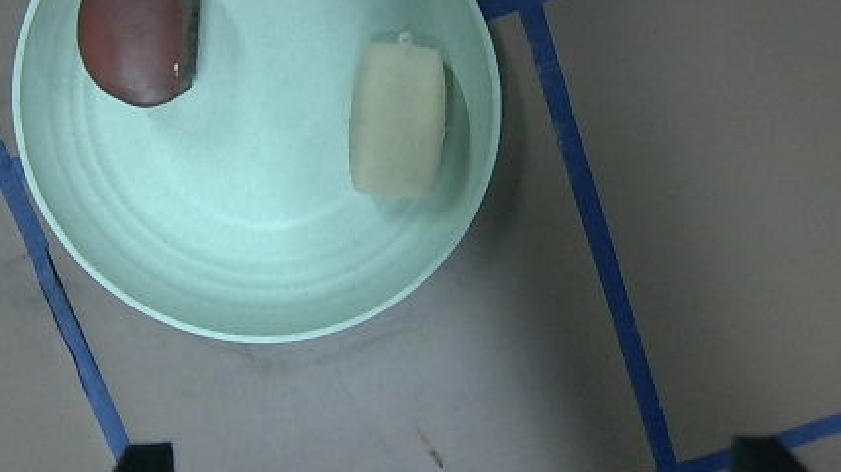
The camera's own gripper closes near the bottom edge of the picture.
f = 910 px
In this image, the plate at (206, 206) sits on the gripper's left.
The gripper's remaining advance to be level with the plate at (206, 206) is 24.3 cm.
